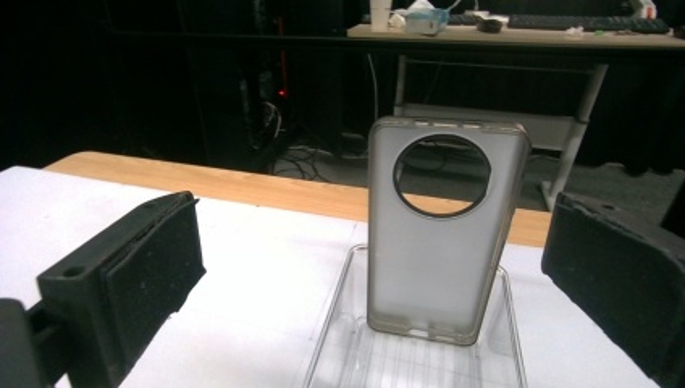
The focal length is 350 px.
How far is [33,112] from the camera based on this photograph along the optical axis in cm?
117.9

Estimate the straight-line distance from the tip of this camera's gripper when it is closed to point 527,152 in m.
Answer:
0.104

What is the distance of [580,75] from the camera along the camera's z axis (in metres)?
1.416

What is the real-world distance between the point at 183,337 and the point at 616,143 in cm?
226.2

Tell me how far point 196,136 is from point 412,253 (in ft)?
4.962

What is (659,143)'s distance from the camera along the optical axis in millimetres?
1771

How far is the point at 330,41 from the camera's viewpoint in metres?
1.020

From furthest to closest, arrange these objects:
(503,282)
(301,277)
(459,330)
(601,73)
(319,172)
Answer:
(319,172) > (601,73) > (301,277) > (459,330) > (503,282)

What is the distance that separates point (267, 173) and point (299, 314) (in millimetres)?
1658

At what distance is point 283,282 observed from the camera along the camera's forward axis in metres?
0.315

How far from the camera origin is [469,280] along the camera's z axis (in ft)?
0.734

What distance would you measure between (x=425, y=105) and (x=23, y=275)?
1.587 meters

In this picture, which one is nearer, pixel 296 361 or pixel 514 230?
pixel 296 361

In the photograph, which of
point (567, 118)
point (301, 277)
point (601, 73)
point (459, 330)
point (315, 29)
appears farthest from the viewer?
point (315, 29)

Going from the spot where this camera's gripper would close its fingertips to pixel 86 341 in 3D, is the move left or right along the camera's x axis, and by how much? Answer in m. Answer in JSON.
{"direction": "left", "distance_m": 0.051}

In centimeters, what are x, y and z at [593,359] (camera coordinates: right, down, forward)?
(17.8, 11.7, 24.7)

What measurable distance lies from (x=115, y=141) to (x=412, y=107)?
51.77 inches

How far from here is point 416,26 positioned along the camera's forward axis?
3.520 ft

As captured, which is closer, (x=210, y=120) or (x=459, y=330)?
(x=459, y=330)

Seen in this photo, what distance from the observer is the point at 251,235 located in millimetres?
370

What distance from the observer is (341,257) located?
0.341 meters

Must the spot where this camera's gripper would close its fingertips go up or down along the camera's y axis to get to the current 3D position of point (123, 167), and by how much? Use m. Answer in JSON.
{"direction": "up", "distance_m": 0.048}

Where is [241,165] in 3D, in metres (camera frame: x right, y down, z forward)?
(-0.496, -0.139, 1.741)

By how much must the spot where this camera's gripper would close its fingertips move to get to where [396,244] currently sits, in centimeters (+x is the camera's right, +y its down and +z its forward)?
(2.6, 2.6, 11.2)

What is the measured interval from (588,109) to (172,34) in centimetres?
157.5

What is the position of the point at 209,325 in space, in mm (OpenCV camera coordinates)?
(-104, 104, 276)

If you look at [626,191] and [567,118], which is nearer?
[567,118]
